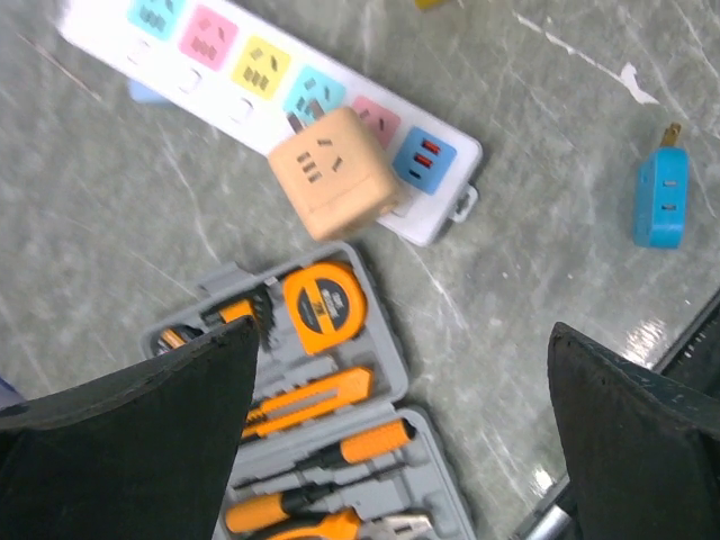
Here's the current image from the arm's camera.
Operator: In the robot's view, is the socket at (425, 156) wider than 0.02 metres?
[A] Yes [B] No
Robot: A
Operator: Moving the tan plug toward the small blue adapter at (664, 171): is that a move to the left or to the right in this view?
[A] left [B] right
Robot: B
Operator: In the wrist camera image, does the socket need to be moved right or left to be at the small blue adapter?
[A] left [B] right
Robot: B
